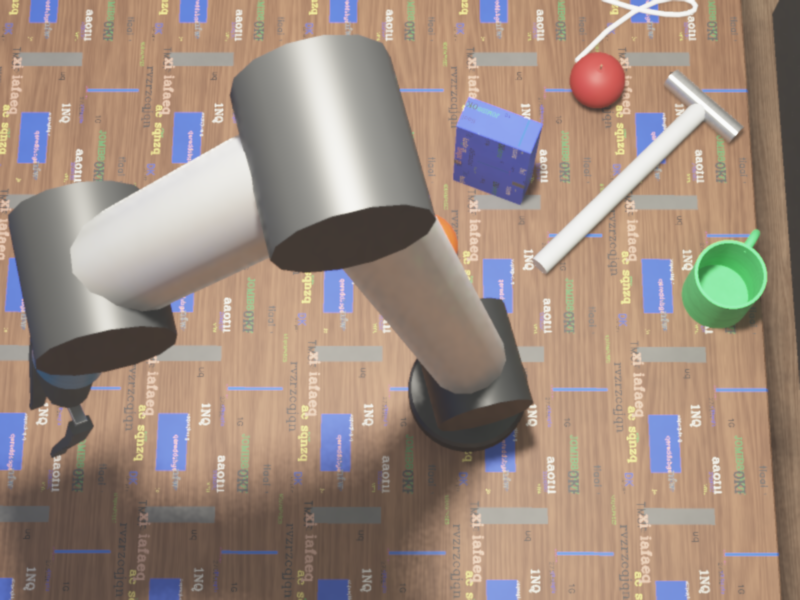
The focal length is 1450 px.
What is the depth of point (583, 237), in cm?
176.1
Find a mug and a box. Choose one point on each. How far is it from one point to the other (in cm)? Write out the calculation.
Mug: at (724, 283), depth ~ 175.3 cm
Box: at (495, 150), depth ~ 165.7 cm
Difference in the image plane ~ 32.0 cm
Depth difference = 175.3 - 165.7 = 9.6 cm
Straight-line distance = sqrt(difference in the image plane**2 + depth difference**2) = sqrt(32.0**2 + 9.6**2) = 33.4 cm
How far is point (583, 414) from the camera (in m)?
1.71
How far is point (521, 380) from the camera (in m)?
1.55
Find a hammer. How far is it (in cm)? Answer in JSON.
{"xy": [643, 164], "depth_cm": 177.4}
